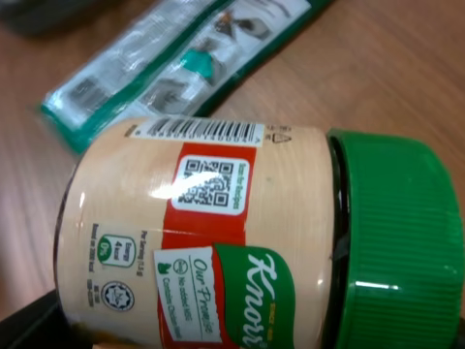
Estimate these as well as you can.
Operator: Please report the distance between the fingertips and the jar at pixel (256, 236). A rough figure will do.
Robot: 4 centimeters
